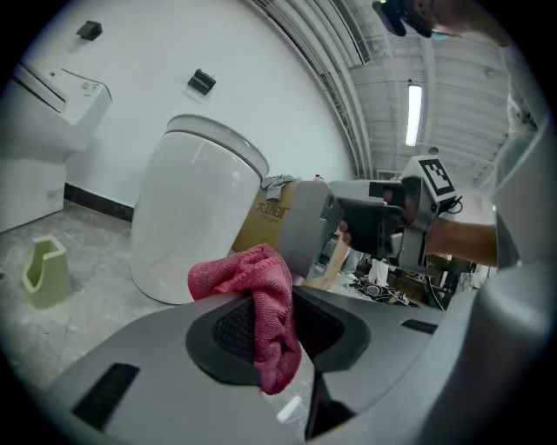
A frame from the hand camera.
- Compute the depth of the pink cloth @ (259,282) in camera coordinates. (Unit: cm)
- I'd estimate 8.4 cm.
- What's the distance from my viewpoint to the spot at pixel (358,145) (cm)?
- Looks like 227.3 cm.
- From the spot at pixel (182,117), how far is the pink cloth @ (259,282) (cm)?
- roughly 33.9 cm
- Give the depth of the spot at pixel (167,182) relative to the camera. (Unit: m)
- Approximately 0.201 m.
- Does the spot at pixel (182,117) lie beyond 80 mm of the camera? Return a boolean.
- True
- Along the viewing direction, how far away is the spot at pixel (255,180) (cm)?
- About 32.3 cm from the camera.
